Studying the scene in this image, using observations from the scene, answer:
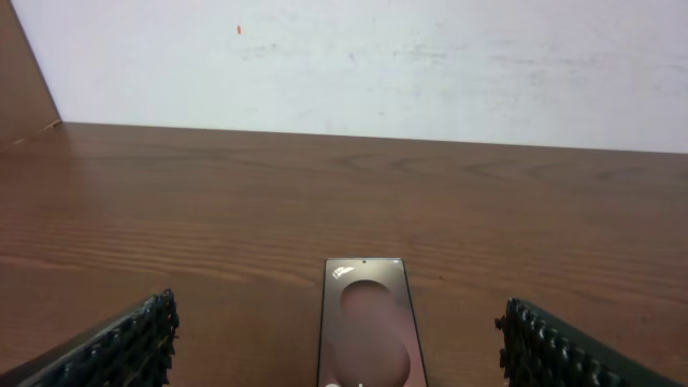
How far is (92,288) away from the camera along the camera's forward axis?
1.010 ft

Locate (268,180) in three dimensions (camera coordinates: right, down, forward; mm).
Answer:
(-108, -19, 479)

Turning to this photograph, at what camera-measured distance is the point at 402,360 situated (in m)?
0.261

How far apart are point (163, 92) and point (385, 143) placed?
0.386 meters

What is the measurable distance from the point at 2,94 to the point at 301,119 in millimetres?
454

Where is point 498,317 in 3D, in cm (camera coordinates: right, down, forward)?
(13.0, 10.6, 29.7)

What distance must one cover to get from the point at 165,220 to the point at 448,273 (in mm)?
314

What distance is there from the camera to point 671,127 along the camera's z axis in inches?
23.08

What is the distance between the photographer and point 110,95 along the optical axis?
597 millimetres

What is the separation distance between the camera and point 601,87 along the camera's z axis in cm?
55.4

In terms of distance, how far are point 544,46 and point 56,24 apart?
2.485 feet

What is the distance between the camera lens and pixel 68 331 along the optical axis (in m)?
0.271

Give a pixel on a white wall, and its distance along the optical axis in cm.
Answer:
(431, 65), 54.5 cm

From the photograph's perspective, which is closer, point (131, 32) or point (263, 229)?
point (263, 229)

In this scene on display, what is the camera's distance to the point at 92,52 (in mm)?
562

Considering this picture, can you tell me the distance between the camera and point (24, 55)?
555 mm

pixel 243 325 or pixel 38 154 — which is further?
pixel 38 154

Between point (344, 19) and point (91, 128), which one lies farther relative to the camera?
point (91, 128)
